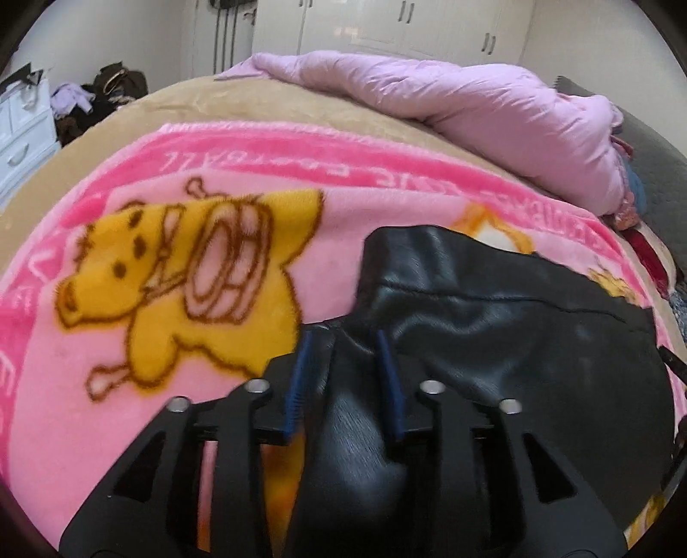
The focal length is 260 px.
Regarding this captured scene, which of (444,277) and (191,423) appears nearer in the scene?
(191,423)

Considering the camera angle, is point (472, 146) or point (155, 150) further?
point (472, 146)

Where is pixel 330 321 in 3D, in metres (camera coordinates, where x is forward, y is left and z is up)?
(0.152, 0.007, -0.028)

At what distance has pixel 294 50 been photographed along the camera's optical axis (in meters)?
1.56

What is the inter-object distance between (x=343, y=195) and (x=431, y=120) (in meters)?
0.55

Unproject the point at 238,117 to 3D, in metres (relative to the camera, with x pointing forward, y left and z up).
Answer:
(0.421, 0.205, 0.303)

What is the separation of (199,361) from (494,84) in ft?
2.23

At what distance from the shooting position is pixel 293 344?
146mm

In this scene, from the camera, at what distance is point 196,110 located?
46.1 centimetres

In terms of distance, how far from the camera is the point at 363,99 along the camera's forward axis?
0.64 metres

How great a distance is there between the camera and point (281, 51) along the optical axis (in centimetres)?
155.0

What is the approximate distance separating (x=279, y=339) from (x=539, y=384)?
0.531ft

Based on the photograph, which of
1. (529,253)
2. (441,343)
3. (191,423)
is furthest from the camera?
(529,253)

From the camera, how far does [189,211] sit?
0.543 feet

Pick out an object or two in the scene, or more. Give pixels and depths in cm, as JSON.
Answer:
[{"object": "black leather garment", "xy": [494, 326], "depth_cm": 14.1}, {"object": "pink fleece blanket", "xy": [172, 275], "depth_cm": 15.2}, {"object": "beige bed sheet", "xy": [215, 103], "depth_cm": 50.9}]

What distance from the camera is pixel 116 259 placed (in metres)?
0.14

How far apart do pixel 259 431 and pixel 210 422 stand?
0.055ft

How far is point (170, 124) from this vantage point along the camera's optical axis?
34.4 centimetres
